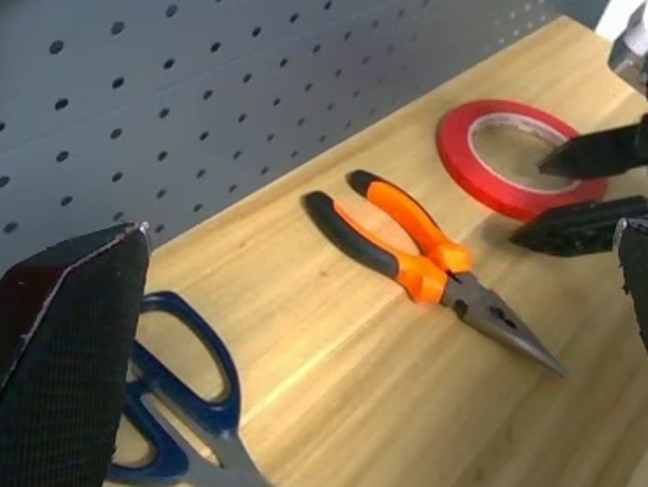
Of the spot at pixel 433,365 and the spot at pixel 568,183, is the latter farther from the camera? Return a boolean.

True

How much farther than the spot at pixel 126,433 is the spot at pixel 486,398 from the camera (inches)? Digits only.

1.7

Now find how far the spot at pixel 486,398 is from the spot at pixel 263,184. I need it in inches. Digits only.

6.5

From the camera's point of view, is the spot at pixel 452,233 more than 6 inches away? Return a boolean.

True

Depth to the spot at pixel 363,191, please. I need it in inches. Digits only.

15.7

